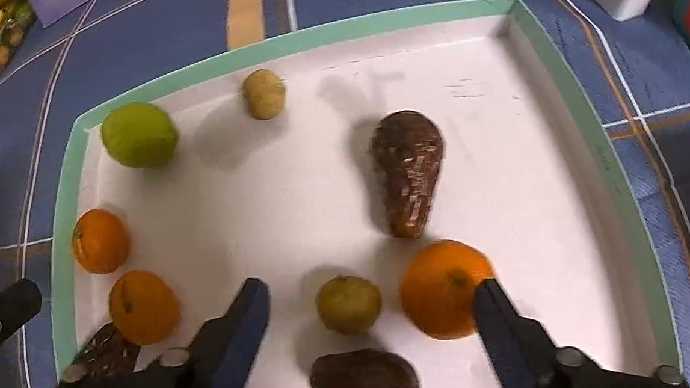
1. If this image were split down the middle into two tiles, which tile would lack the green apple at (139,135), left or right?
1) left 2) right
2
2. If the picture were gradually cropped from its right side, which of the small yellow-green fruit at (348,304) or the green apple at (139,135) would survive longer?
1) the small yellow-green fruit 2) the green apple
2
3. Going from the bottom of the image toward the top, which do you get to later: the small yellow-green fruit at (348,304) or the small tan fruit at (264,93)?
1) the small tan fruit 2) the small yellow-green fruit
1
